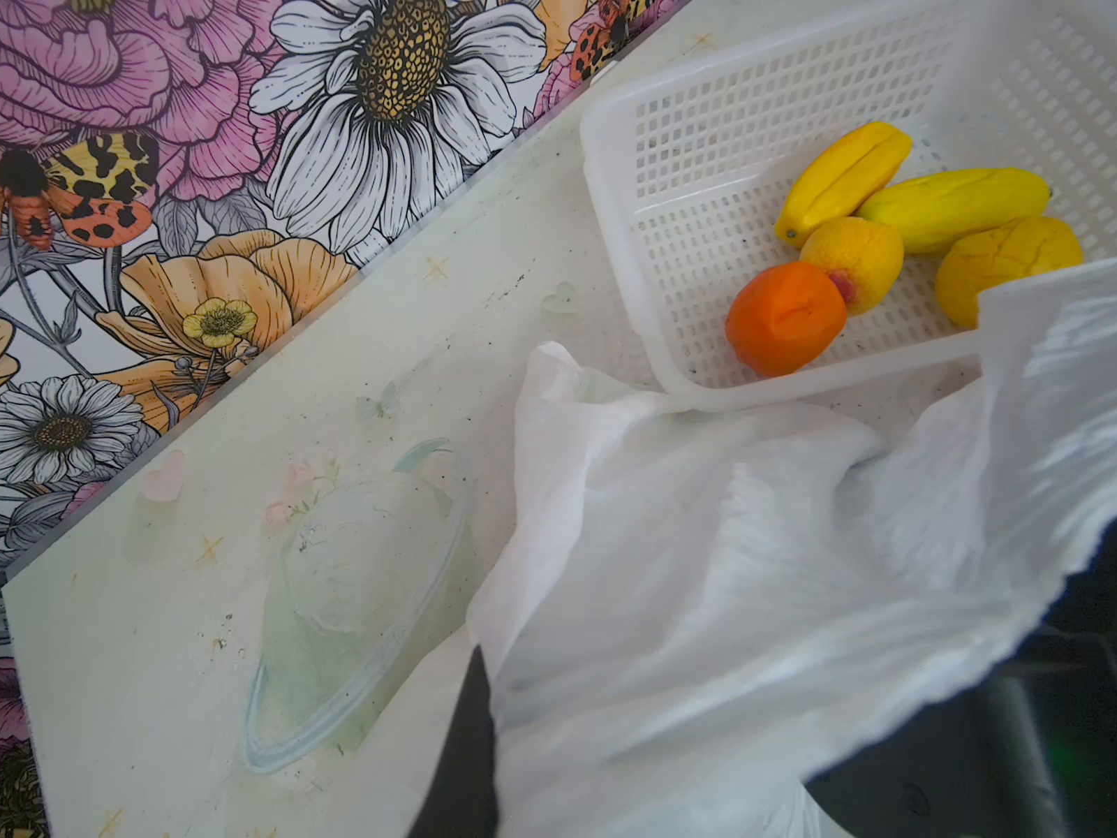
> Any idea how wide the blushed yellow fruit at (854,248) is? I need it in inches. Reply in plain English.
For the blushed yellow fruit at (854,248), the width is 2.5 inches.
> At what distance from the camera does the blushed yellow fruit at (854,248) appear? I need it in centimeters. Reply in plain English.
The z-distance from the camera to the blushed yellow fruit at (854,248) is 33.5 centimeters.
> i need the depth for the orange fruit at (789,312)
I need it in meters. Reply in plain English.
Looking through the camera, the orange fruit at (789,312) is about 0.325 meters away.
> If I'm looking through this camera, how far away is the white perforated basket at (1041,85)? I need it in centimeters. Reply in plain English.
From the lens, the white perforated basket at (1041,85) is about 35.4 centimeters away.
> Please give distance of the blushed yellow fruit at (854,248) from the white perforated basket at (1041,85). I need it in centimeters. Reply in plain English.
Between the blushed yellow fruit at (854,248) and the white perforated basket at (1041,85), the distance is 19.7 centimeters.
